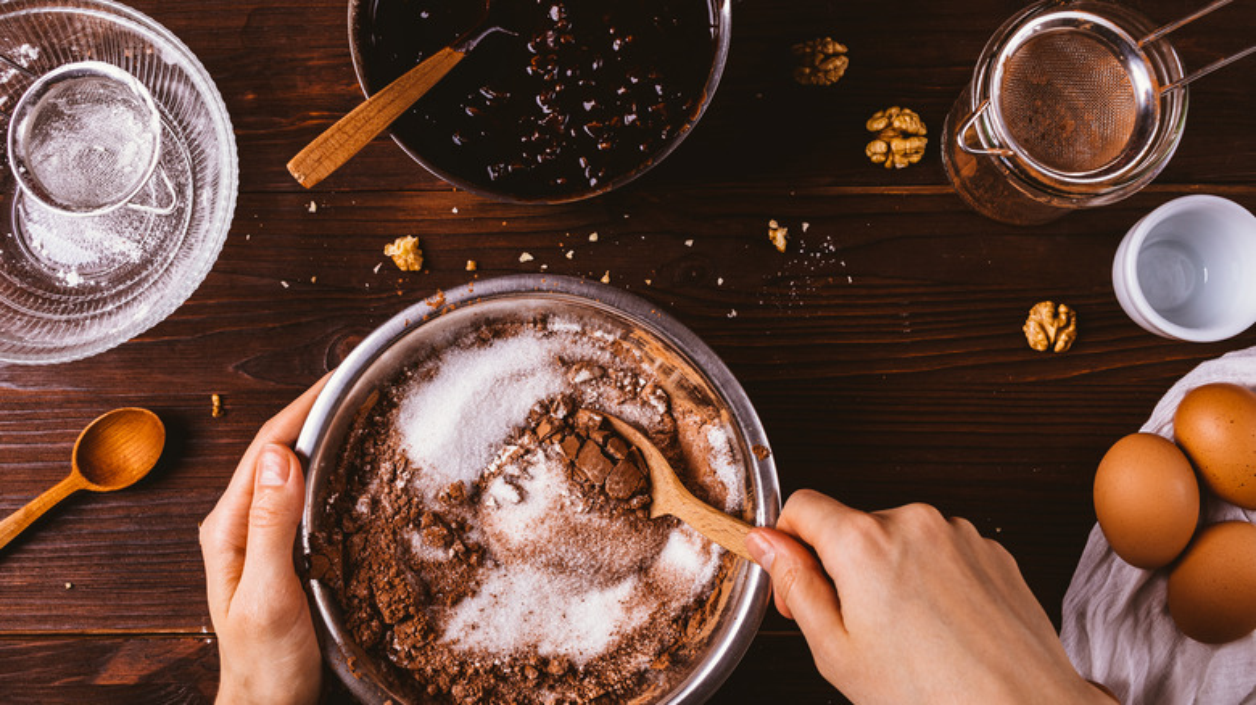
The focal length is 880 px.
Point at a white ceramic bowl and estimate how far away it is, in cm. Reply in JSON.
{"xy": [1190, 269], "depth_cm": 40.1}
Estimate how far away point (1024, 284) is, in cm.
40.3
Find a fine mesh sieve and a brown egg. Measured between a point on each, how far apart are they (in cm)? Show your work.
Fine mesh sieve: pixel (84, 137), depth: about 38.8 cm
Brown egg: pixel (1147, 499), depth: about 35.6 cm
Gap across the image: about 47.5 cm
Depth gap = 38.8 - 35.6 = 3.2 cm
Distance = sqrt(gap across the image^2 + depth gap^2) = sqrt(47.5^2 + 3.2^2) = 47.6 cm
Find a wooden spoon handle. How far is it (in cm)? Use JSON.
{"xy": [369, 119], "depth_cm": 32.6}
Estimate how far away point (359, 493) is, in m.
0.357
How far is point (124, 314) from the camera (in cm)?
38.5
